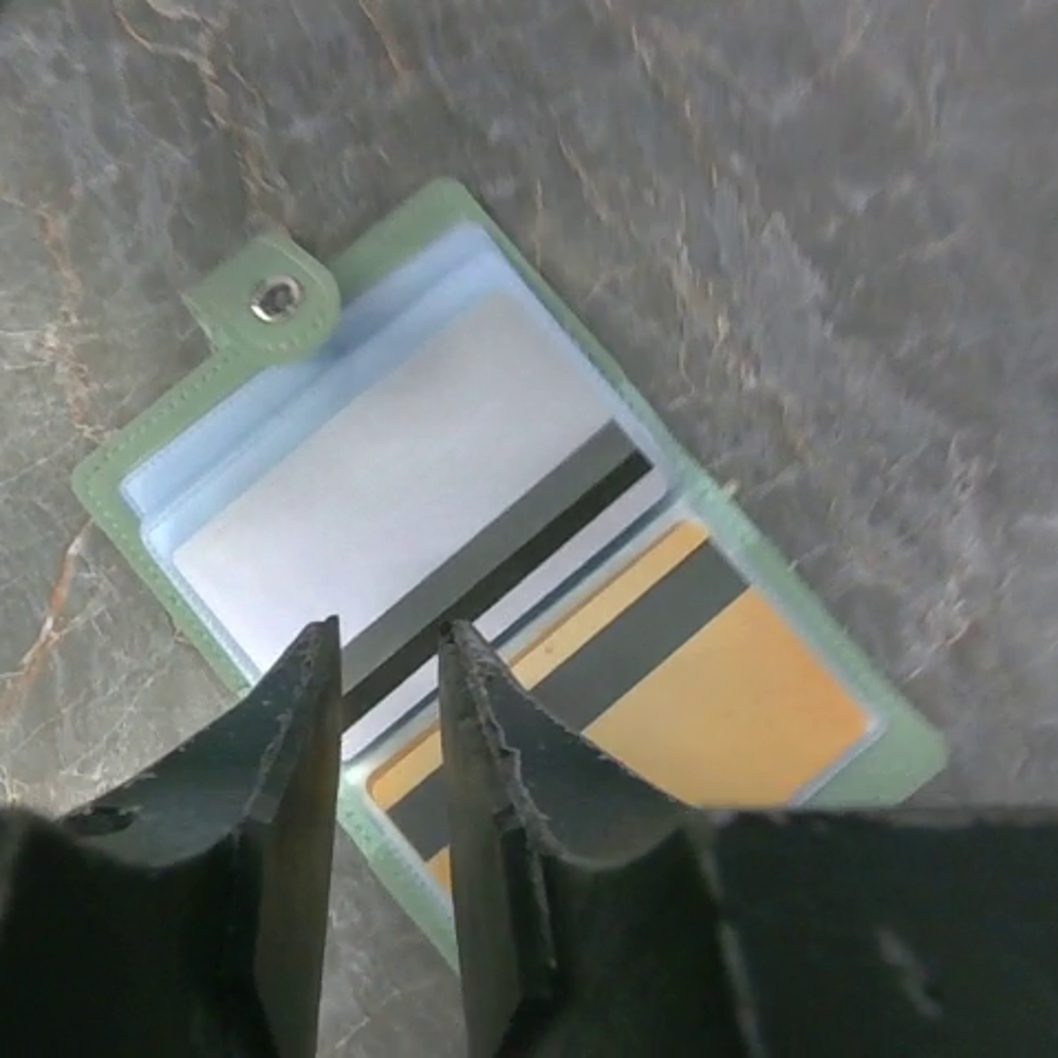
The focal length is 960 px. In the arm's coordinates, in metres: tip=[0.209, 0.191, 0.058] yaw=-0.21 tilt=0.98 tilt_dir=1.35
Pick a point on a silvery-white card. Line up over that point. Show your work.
Silvery-white card: pixel (395, 488)
Going straight down, the gripper lands at: (389, 634)
Gap right in the image ≈ 0.001 m
Gap up in the image ≈ 0.029 m
Image right, in the arm's axes = (cos(yaw), sin(yaw)) = (cos(-0.21), sin(-0.21)) = (0.978, -0.208)
Image up, in the arm's axes = (-sin(yaw), cos(yaw)) = (0.208, 0.978)
Move = gap right * image right + gap up * image up = 0.001 * (0.978, -0.208) + 0.029 * (0.208, 0.978) = (0.007, 0.028) m
Goal = tip + move = (0.209, 0.191) + (0.007, 0.028) = (0.216, 0.219) m
Distance to move = sqrt(0.007^2 + 0.028^2) = 0.029 m
Lined up to begin with (within 0.02 m)? 0.029 >= 0.02, so no
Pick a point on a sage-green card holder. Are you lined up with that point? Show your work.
Sage-green card holder: pixel (144, 441)
Going straight down, the gripper lands at: (389, 634)
Gap right in the image ≈ -0.052 m
Gap up in the image ≈ 0.040 m
Image right, in the arm's axes = (cos(yaw), sin(yaw)) = (cos(-0.21), sin(-0.21)) = (0.978, -0.208)
Image up, in the arm's axes = (-sin(yaw), cos(yaw)) = (0.208, 0.978)
Move = gap right * image right + gap up * image up = -0.052 * (0.978, -0.208) + 0.040 * (0.208, 0.978) = (-0.043, 0.050) m
Goal = tip + move = (0.209, 0.191) + (-0.043, 0.050) = (0.166, 0.241) m
Distance to move = sqrt((-0.043)^2 + 0.050^2) = 0.066 m
Lined up (within 0.02 m)? 0.066 >= 0.02, so no
